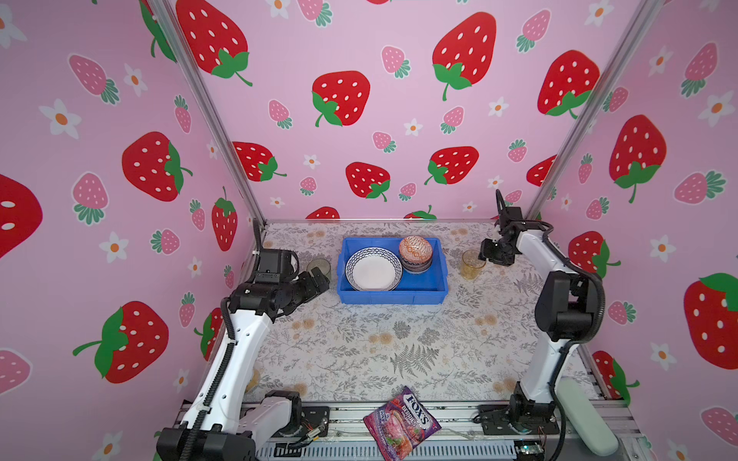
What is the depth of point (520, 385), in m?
0.683
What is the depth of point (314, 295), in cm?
67.5
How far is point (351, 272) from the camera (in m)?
1.026
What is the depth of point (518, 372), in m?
0.841
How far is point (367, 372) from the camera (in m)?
0.841
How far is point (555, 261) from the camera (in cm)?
58.8
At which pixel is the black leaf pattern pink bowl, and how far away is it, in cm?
(418, 271), 99.4 cm
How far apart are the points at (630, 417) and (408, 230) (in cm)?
90.2
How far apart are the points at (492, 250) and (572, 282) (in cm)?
32.6
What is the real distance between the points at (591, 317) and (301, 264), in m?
0.915
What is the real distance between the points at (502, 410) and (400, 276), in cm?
49.1
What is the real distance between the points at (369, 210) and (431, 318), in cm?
54.4
